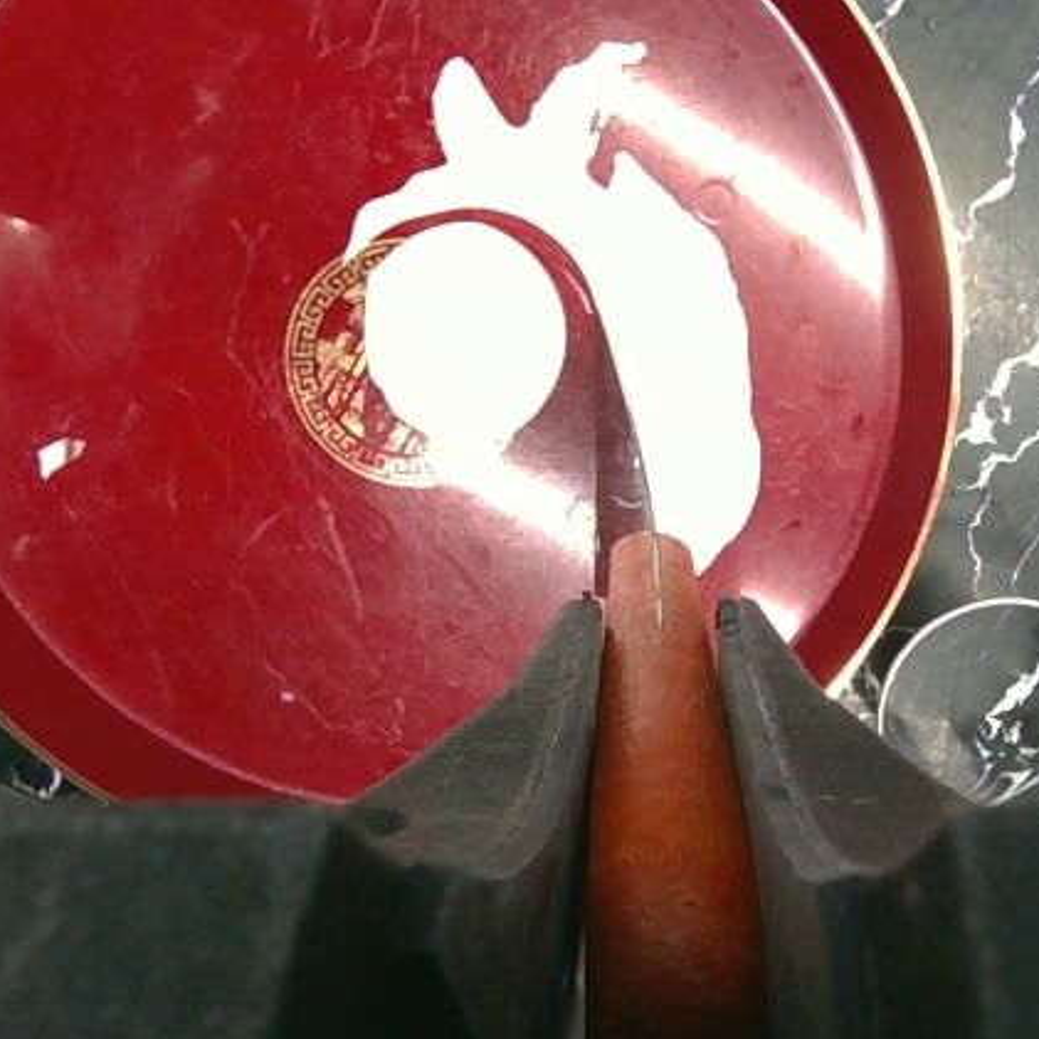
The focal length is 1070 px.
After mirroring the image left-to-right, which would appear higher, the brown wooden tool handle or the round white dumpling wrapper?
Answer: the round white dumpling wrapper
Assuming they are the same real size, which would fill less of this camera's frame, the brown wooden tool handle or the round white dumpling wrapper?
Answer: the round white dumpling wrapper
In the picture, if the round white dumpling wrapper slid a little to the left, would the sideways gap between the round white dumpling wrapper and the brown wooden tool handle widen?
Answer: yes
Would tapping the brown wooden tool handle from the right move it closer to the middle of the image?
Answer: yes
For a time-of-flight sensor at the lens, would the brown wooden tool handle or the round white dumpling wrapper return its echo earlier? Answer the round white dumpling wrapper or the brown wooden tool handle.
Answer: the brown wooden tool handle
